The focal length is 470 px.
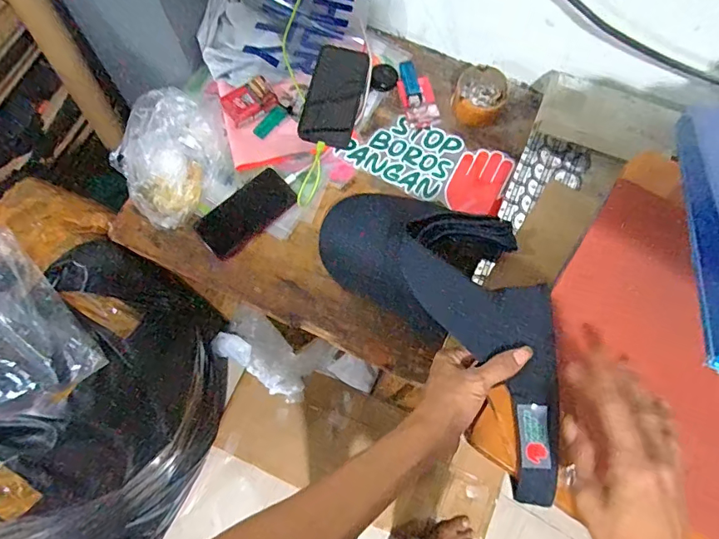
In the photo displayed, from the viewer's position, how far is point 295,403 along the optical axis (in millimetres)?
1302

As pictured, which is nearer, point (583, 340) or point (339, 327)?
point (583, 340)

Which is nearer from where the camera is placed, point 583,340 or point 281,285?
point 583,340

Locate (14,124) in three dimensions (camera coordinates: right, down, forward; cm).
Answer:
(-76.3, -32.1, 101.4)

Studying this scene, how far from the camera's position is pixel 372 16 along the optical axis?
0.82 meters

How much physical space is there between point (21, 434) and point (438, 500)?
97.7 centimetres

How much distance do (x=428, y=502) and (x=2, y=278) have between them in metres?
1.08

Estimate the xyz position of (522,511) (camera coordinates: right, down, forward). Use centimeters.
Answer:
(42.0, 62.6, 123.2)

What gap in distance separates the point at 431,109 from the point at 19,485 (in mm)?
812

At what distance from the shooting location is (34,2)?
83.1 centimetres

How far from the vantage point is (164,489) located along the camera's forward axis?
1.08m

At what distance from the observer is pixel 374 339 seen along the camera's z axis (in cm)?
66.7

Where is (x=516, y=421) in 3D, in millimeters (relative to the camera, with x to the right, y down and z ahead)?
(144, 139, 436)

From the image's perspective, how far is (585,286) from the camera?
498mm

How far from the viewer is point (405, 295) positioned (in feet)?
2.19

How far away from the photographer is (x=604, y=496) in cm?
34.0

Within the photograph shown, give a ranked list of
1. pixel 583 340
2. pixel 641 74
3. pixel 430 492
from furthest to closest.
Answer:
pixel 430 492 > pixel 641 74 > pixel 583 340

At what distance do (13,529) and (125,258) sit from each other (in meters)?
0.42

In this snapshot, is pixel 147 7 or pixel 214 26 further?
pixel 147 7

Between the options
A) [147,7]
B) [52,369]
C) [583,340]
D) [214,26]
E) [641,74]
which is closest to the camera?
[583,340]

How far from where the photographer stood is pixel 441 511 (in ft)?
4.00

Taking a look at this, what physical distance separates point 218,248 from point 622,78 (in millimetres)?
659

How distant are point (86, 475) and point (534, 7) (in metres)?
0.96
